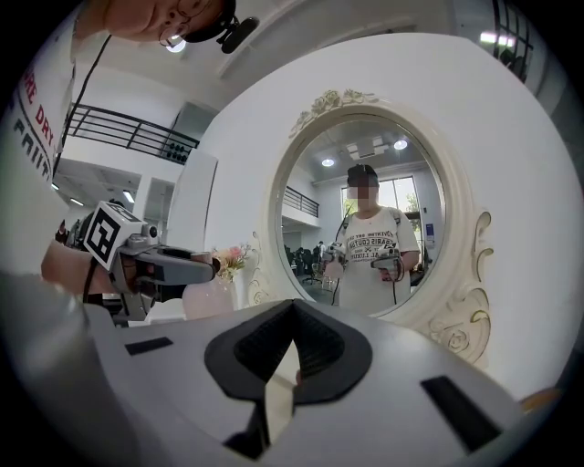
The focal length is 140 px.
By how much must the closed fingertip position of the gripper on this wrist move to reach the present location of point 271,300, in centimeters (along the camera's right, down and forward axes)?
(-6.3, 16.3, 30.0)

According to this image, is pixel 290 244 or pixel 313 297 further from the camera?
pixel 290 244

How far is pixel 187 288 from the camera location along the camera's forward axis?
0.15 m

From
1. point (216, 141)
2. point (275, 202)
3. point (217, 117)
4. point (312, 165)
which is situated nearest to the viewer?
point (312, 165)

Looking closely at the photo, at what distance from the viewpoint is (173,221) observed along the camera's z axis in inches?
32.83

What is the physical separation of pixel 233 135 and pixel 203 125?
3.38 meters

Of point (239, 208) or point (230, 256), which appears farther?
point (239, 208)

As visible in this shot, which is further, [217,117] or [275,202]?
[217,117]

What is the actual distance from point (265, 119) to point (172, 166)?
3.09m

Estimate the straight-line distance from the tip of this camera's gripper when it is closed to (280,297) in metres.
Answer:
0.30

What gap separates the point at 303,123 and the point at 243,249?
507 millimetres

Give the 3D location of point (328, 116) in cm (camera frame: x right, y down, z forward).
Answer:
(11.3, -37.2, 35.7)

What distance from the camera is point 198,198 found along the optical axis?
0.99m

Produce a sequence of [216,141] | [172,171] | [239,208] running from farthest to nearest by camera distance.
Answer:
[172,171] → [216,141] → [239,208]

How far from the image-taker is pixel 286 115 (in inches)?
19.84

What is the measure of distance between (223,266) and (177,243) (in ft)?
2.39

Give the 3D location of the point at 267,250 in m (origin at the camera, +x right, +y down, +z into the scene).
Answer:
(-0.082, 0.058, 0.432)

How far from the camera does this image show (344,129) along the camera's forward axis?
0.35 meters

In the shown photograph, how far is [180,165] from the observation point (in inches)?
94.28

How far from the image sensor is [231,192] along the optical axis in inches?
29.30

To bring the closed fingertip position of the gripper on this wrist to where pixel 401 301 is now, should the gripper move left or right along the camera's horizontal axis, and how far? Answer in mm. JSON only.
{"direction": "right", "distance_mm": 228}

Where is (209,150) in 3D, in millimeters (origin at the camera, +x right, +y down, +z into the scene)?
(-1143, -1117, 1538)

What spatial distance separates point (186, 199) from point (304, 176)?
3.298 feet

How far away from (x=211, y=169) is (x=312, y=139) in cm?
106.7

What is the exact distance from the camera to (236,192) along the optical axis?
2.266 ft

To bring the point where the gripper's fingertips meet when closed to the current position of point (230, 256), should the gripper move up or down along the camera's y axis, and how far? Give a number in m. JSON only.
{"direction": "down", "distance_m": 0.035}

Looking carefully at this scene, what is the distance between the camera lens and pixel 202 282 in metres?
0.15
